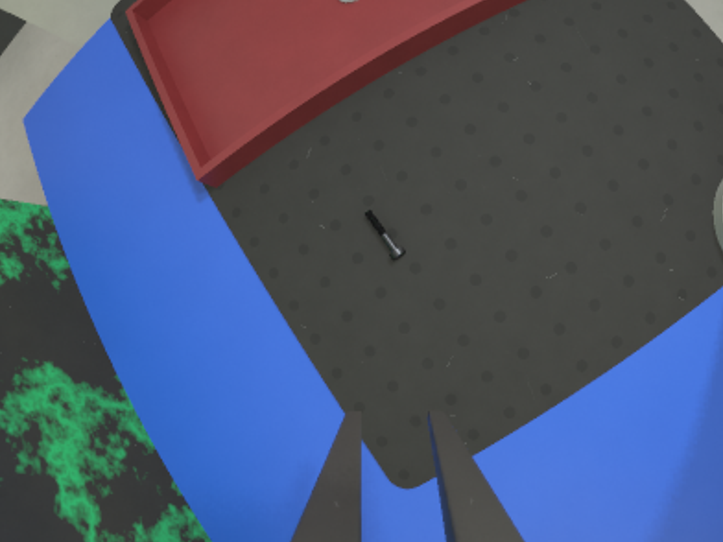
The tray at (296, 23) is it farther from camera than point (718, 310)? Return a boolean.
Answer:
True
Point (698, 318) is it farther from camera than point (260, 93)? Return a boolean.
Answer:
False
Point (532, 179) is it farther from camera than point (273, 308)? Return a boolean.
Answer:
False
Point (356, 32) is it farther from camera than point (587, 513)? Return a boolean.
Answer:
True
How far is it from the tray at (296, 23) over to the bolt at (386, 236) in m? Digits only.
Answer:
0.209
0.1 m: is the bolt at (386, 236) farther than that from the camera? Return a boolean.
Answer:
True
